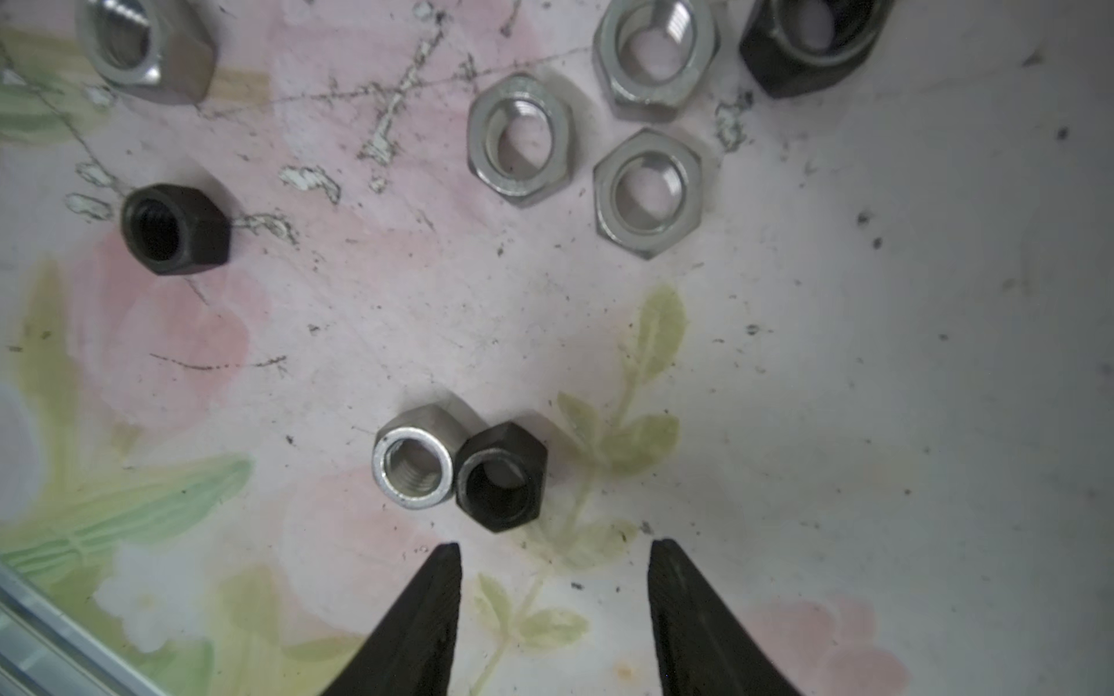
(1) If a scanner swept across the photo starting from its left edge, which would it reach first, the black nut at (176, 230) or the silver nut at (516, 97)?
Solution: The black nut
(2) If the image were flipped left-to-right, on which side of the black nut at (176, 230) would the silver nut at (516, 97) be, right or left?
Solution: Left
